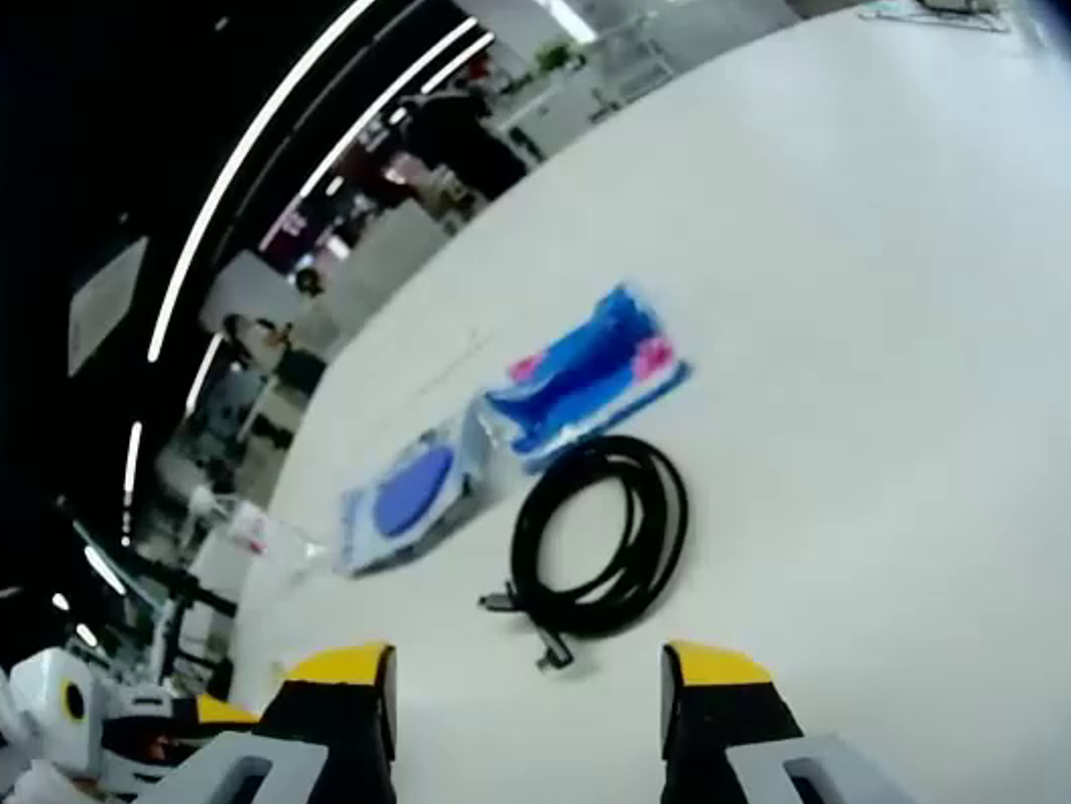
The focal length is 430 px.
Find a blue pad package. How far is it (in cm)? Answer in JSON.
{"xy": [612, 365], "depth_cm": 27.1}
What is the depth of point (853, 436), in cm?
14.5
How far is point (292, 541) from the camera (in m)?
0.490
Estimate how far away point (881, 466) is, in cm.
12.9
